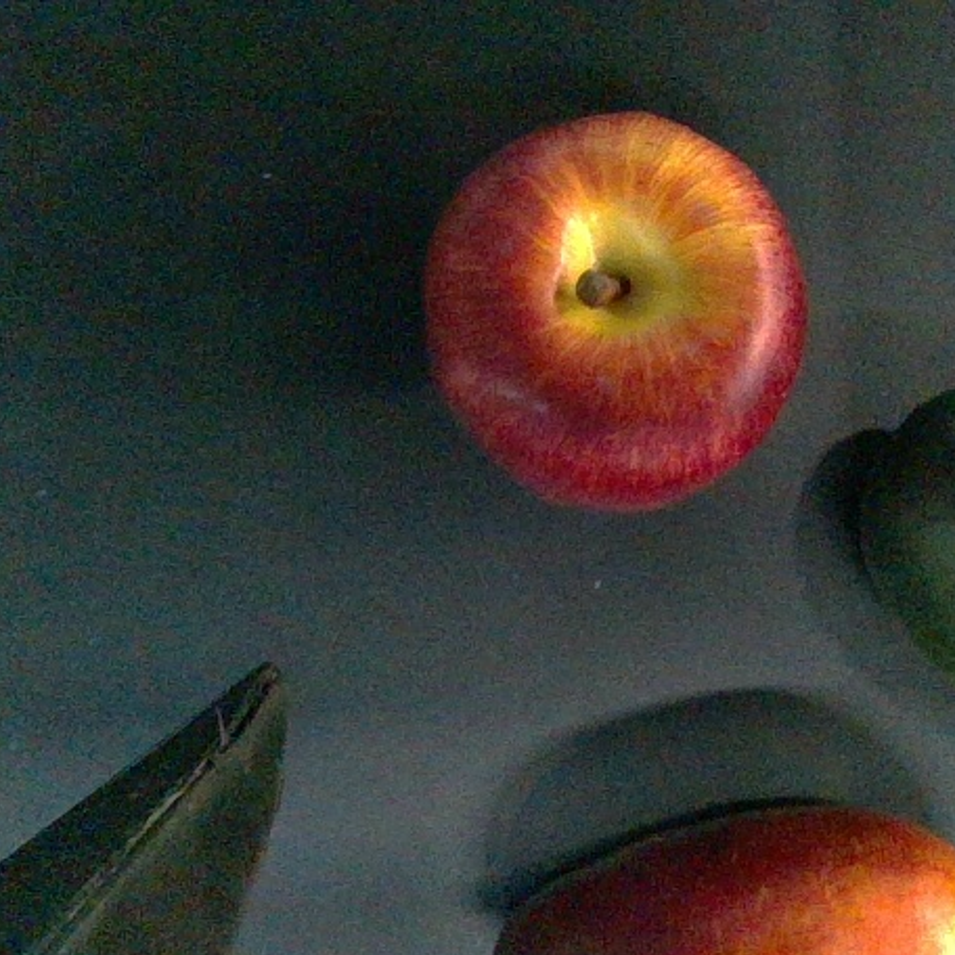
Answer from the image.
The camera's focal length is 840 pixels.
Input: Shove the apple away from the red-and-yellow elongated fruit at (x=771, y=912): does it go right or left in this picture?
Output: left
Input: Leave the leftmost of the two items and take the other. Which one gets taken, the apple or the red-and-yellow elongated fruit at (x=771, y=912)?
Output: the red-and-yellow elongated fruit
